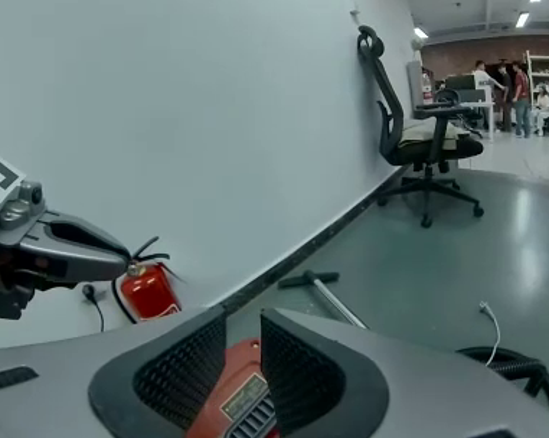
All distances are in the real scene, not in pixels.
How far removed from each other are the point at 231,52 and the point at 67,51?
51.6 centimetres

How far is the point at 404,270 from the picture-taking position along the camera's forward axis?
931 mm

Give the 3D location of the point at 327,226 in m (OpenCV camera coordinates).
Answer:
(0.293, 0.045, 1.195)

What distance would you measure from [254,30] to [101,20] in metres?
0.54

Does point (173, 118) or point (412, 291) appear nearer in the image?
point (173, 118)

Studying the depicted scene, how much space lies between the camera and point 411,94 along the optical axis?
73.79 inches

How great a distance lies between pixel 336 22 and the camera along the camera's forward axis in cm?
95.2

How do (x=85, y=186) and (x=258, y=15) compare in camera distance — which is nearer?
(x=85, y=186)

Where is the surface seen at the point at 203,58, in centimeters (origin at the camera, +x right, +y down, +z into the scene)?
(-21.3, -51.5, 56.1)

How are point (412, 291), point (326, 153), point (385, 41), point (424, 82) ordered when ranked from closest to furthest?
point (412, 291) → point (326, 153) → point (424, 82) → point (385, 41)

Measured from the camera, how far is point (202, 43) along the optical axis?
0.54 meters

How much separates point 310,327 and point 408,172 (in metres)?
2.05

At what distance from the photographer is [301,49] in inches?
32.50

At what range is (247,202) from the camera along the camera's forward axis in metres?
0.81

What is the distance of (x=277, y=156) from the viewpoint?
0.86m

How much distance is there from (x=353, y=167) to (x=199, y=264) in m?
1.04

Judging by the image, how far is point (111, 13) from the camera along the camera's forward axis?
0.34m

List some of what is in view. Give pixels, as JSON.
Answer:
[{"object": "vacuum cleaner", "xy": [231, 415]}]
